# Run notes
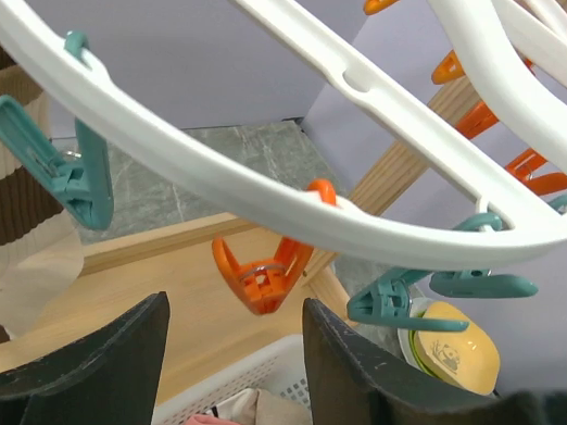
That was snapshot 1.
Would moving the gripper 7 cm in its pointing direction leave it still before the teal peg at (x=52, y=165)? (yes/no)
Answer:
no
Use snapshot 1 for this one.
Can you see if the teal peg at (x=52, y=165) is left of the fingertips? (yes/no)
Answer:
yes
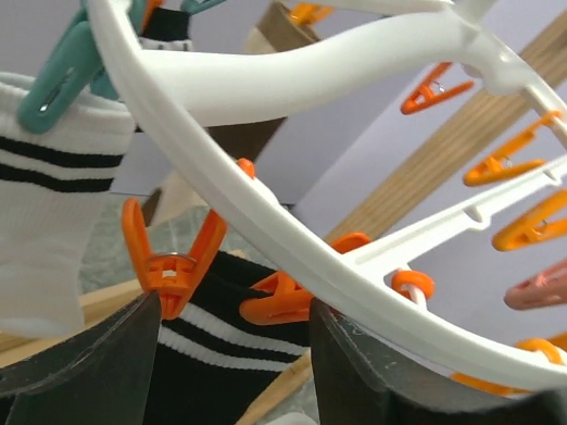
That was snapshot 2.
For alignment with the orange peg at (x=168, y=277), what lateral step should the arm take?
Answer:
left: 2.2 cm
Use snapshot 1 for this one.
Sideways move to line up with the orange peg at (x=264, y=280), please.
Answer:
right: 1.0 cm
